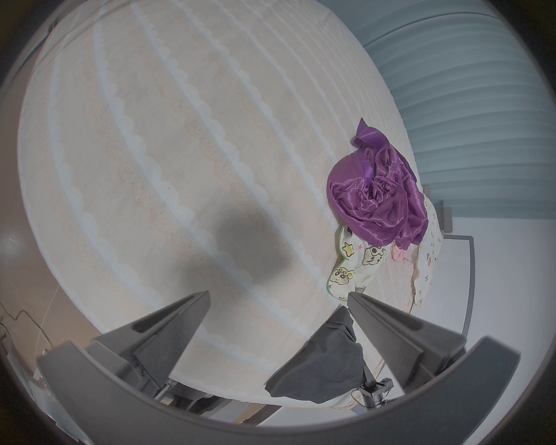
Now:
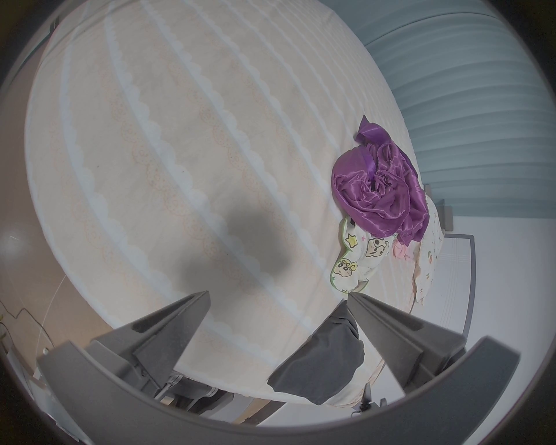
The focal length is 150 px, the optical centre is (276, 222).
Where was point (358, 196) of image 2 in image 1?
[355, 205]
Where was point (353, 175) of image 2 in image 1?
[350, 183]
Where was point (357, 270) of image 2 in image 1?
[354, 277]
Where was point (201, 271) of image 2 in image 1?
[192, 287]
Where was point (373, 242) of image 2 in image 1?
[371, 251]
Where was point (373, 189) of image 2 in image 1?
[370, 196]
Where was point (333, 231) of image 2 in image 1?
[329, 241]
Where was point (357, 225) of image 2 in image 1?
[354, 234]
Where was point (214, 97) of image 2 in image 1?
[201, 107]
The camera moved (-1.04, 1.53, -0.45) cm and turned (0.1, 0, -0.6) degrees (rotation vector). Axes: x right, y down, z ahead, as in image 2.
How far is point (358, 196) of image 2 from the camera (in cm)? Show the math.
Same point in image 1: (355, 205)
Lens distortion: too large to triangulate
Depth ≈ 21.3 cm
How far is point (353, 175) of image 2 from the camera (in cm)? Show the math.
Same point in image 1: (350, 183)
Lens distortion: too large to triangulate
Depth ≈ 22.0 cm
